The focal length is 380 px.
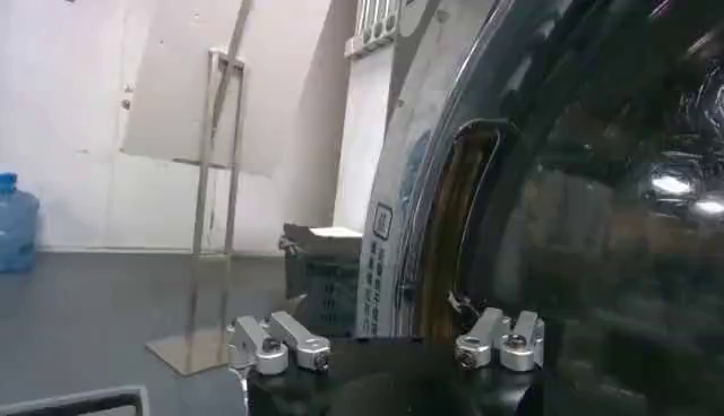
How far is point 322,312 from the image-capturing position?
150.6 centimetres

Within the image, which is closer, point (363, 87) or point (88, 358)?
point (88, 358)

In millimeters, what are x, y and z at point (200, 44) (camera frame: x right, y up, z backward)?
(-547, 563, -1226)

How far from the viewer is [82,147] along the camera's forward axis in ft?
8.93

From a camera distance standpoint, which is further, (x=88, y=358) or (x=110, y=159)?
(x=110, y=159)

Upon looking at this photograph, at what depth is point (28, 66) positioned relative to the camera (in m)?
2.49

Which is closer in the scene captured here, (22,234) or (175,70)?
(175,70)

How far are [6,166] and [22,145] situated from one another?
172 millimetres

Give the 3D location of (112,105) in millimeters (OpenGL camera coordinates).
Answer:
(-1914, 825, -2793)

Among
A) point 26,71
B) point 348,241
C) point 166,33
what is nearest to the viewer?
point 166,33

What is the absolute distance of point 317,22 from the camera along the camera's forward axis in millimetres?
1507

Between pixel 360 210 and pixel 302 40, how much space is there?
0.83m

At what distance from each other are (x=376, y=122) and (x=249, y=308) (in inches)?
45.48

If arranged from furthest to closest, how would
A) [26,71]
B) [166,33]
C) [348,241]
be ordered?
[26,71] → [348,241] → [166,33]

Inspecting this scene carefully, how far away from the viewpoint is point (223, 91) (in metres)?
1.35

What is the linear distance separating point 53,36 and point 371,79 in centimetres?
231.5

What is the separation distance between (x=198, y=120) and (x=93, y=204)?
2.10 metres

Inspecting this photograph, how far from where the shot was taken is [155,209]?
3.05 m

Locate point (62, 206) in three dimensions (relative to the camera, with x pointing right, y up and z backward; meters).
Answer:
(-2.220, 0.065, -2.707)

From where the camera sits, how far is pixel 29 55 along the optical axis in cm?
248.9

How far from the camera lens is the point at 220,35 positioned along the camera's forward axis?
4.135ft

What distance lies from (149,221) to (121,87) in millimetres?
1041

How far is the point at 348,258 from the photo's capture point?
4.908 ft
